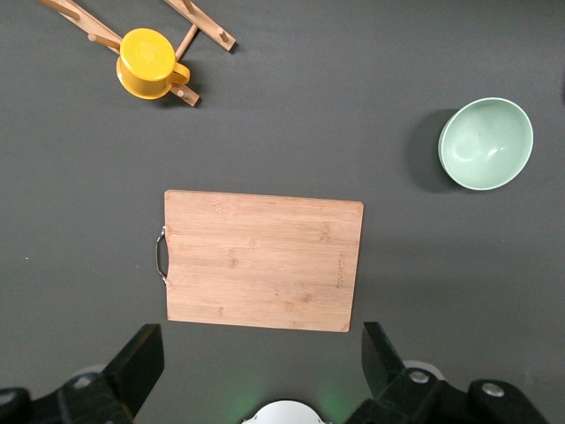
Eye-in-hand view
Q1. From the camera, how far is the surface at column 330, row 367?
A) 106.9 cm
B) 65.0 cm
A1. B

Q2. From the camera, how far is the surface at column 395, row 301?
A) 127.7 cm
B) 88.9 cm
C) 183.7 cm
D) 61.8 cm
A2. D

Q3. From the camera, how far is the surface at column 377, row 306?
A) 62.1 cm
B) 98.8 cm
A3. A

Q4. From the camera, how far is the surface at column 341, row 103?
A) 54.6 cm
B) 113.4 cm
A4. A

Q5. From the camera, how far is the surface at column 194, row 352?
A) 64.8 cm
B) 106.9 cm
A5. A

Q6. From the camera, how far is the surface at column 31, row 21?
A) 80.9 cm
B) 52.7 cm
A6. B

